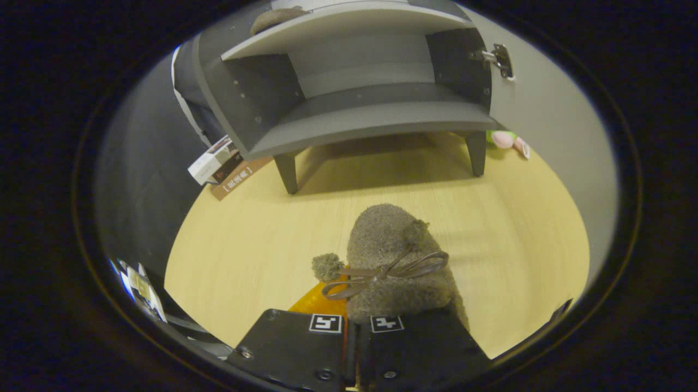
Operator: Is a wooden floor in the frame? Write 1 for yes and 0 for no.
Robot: 1
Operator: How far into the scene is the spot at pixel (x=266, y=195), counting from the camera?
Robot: 13.7 inches
